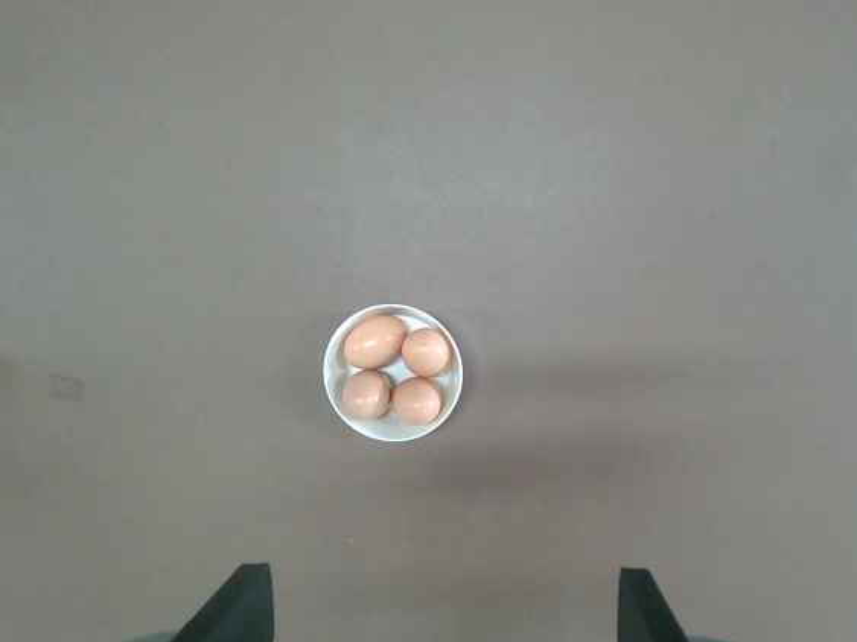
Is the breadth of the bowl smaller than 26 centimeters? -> Yes.
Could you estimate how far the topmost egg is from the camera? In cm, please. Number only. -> 51
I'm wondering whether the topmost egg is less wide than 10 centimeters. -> Yes.
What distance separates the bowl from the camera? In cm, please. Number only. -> 52
